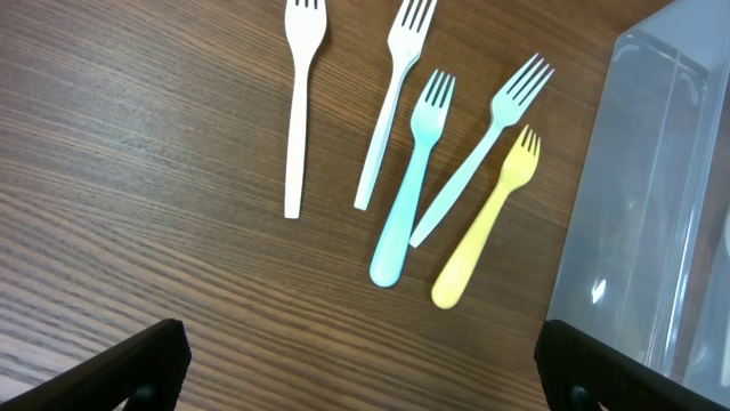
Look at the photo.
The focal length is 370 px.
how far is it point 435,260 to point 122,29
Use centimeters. ~25.7 centimeters
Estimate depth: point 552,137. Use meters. ~0.307 meters
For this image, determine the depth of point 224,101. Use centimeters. ~24.3 centimeters
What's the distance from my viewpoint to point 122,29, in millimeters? ~230 millimeters
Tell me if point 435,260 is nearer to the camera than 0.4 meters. yes
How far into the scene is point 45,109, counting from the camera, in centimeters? ~21.7 centimeters
